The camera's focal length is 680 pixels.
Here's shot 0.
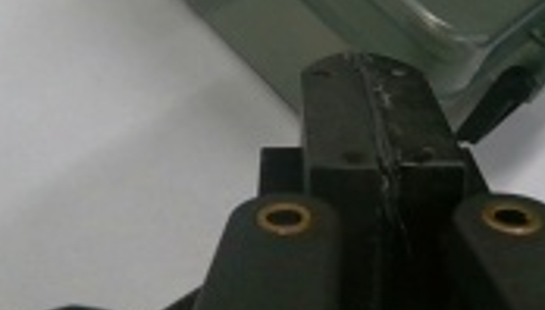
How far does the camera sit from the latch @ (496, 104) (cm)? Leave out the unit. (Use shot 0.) 13.3
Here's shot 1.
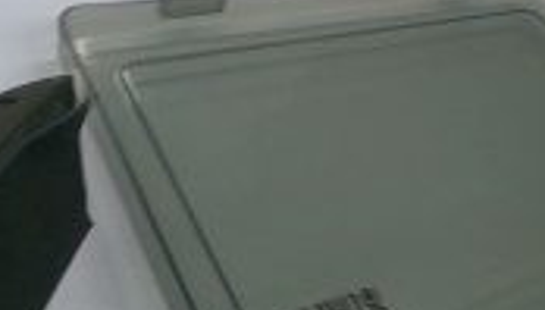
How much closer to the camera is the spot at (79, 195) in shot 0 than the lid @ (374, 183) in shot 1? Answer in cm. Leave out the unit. 7.4
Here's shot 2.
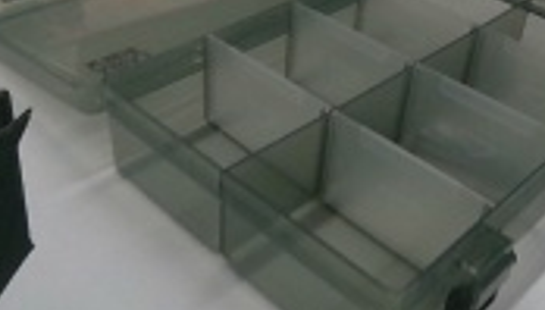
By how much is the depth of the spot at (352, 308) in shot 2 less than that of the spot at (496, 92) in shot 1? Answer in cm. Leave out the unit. 6.0
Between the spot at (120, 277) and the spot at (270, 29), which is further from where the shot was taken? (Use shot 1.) spot at (270, 29)
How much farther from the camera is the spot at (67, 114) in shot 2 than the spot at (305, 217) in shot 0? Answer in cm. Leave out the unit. 22.0
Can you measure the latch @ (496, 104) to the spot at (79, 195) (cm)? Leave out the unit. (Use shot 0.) 8.2
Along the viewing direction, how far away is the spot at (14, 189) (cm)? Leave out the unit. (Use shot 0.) 12.5
